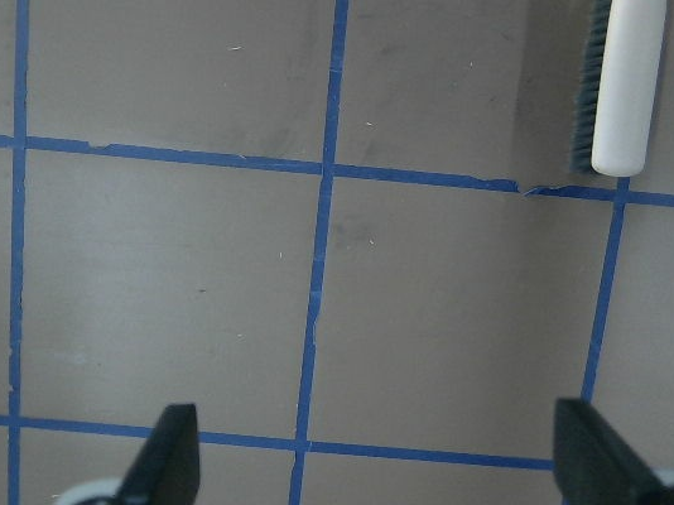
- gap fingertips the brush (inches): 13.7
